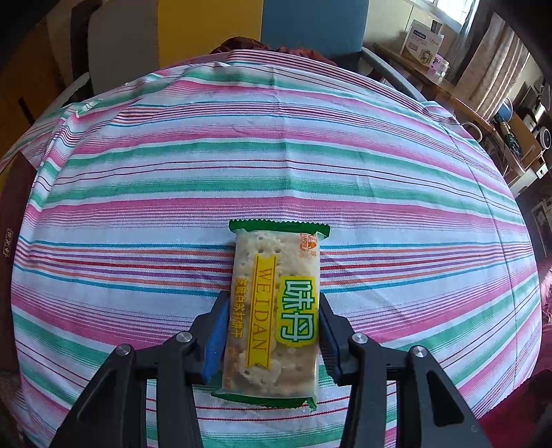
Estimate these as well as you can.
Estimate the camera's range to the striped table @ (x=276, y=155).
1: 11.6 cm
2: 17.3 cm
-> 2
Estimate the camera's range to point (x=173, y=301).
1: 7.3 cm
2: 18.5 cm
3: 11.6 cm
4: 4.6 cm
-> 3
Estimate the camera's range to point (x=450, y=291).
1: 13.4 cm
2: 6.2 cm
-> 1
